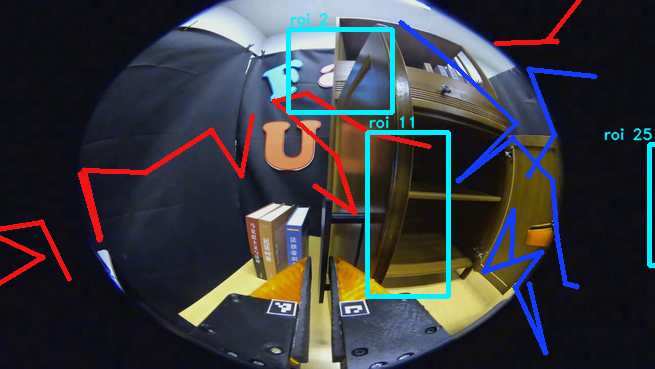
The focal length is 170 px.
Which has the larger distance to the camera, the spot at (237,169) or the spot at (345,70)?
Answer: The spot at (237,169) is more distant.
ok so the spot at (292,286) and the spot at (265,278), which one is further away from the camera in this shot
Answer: That would be the spot at (265,278).
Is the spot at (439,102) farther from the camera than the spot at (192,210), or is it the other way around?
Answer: The spot at (192,210), it's more distant.
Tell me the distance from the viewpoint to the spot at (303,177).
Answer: The depth is 858 millimetres.
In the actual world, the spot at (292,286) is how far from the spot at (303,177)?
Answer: The distance is about 788 millimetres.
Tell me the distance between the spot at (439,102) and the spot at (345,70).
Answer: Straight line: 243 millimetres.
